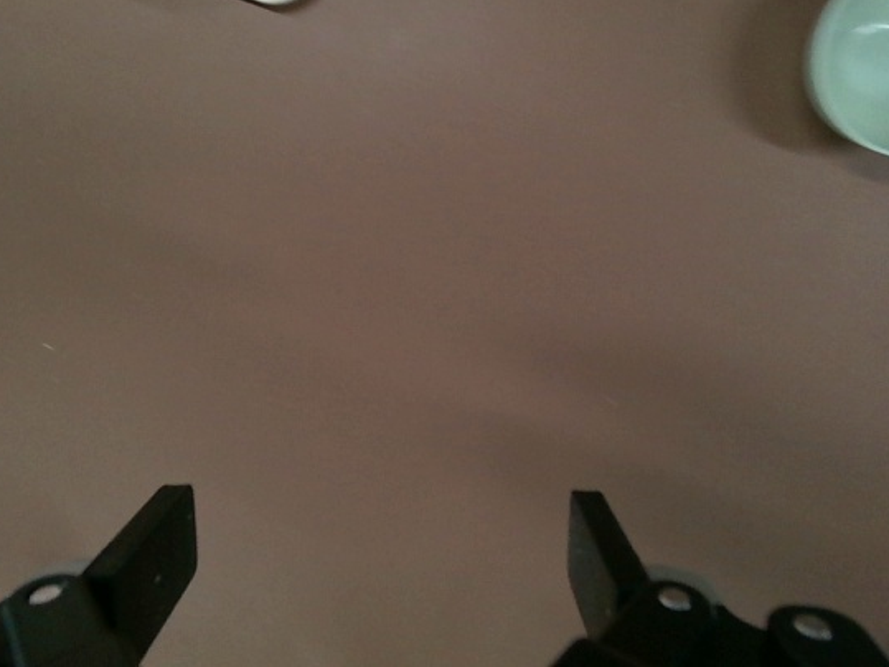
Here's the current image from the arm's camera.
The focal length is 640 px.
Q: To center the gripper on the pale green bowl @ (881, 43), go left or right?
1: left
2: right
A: 2
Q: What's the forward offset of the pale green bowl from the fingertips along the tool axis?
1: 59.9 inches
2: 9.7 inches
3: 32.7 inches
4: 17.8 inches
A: 2
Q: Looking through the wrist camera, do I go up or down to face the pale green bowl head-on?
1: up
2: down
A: 1
